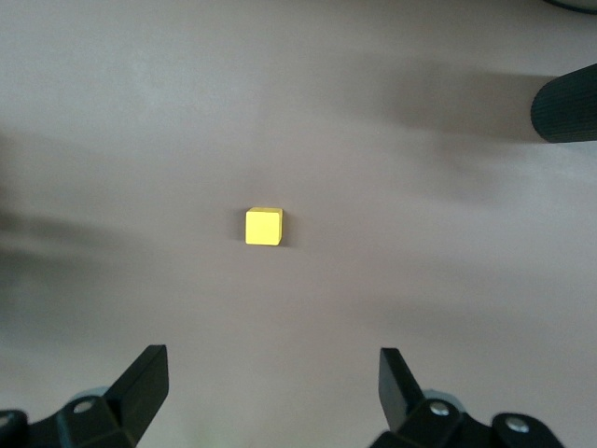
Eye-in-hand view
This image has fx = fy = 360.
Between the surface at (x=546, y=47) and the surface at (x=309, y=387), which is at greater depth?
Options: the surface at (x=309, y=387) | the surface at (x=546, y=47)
the surface at (x=309, y=387)

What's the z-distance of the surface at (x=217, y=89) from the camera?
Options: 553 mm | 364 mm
553 mm

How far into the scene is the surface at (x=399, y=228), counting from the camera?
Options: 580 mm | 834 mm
580 mm

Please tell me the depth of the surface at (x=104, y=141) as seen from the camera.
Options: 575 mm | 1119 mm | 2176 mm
575 mm

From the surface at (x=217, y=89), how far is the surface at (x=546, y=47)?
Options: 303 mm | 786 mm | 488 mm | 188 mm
488 mm

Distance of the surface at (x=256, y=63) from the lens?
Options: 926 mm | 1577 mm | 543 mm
543 mm

